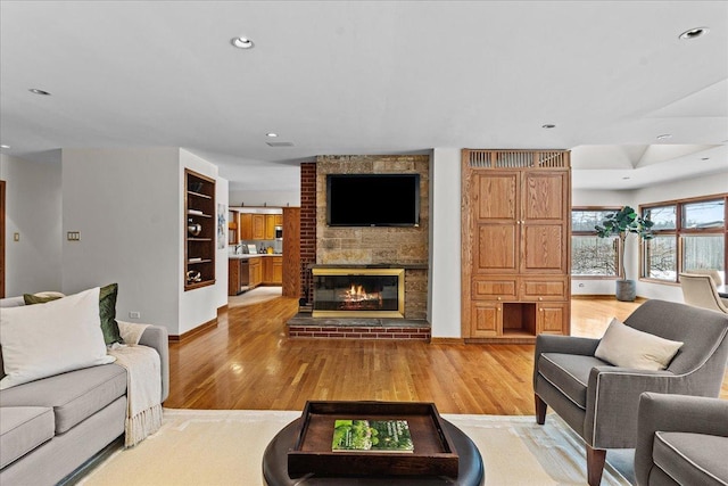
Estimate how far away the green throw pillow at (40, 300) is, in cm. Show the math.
Opposite edges: (23, 297), (62, 297)
Real size: about 24.4 cm
Apparent size = 62 - 23 = 39 px
Focal length: about 390 px
Depth = focal length * real size / apparent size = 390 * 24.4 / 39 = 244.0 cm
